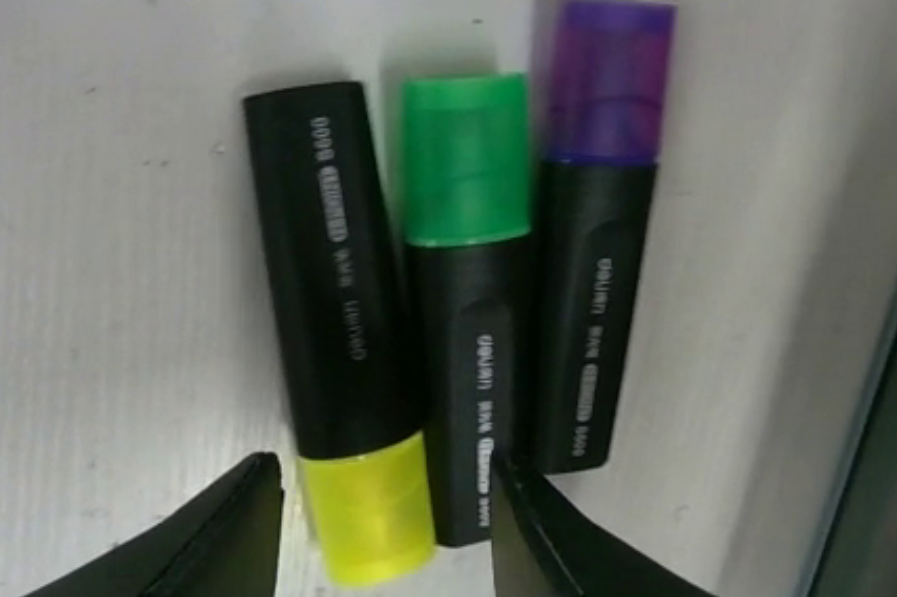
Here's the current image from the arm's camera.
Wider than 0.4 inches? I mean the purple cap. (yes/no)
Yes

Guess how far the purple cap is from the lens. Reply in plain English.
It's 6.5 inches away.

